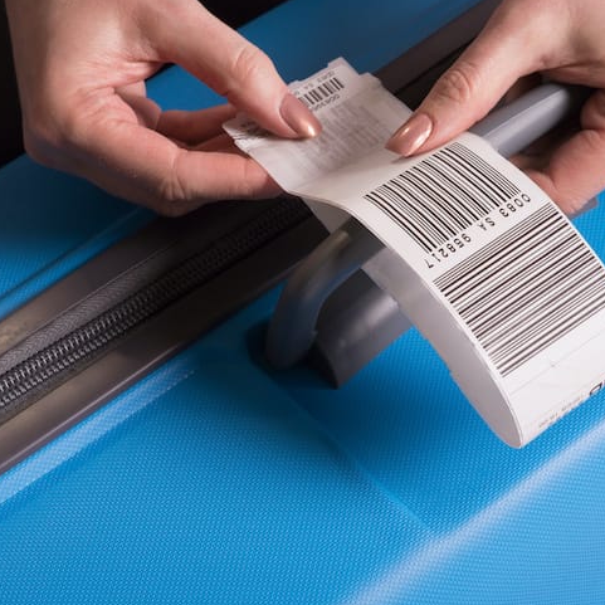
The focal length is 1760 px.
width of the white paper tag seen at (463, 255) in scene: 6.2 cm.
camera depth of the white paper tag seen at (463, 255): 59.8 cm.
